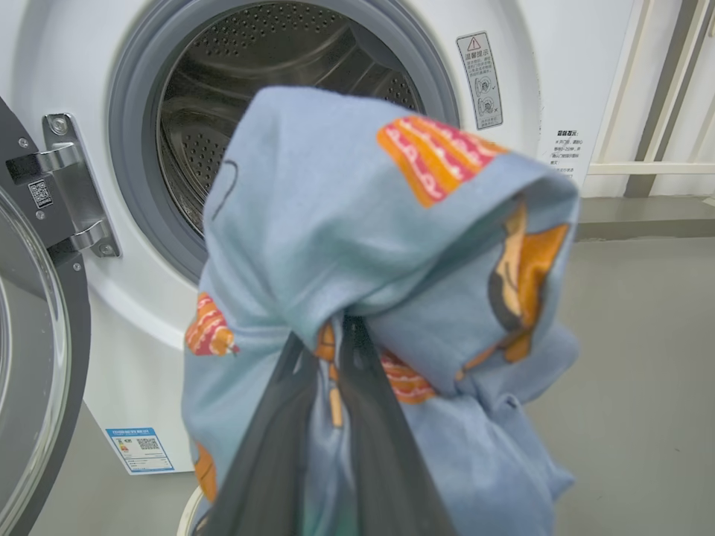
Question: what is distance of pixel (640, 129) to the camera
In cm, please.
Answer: 127.9 cm.

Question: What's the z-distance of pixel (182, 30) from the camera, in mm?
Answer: 266 mm.

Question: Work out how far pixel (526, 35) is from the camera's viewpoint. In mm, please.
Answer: 289 mm.

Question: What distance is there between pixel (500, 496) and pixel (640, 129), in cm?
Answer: 163.0 cm.

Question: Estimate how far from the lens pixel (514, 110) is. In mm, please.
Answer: 330 mm.

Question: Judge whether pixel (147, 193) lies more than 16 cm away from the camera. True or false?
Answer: True.

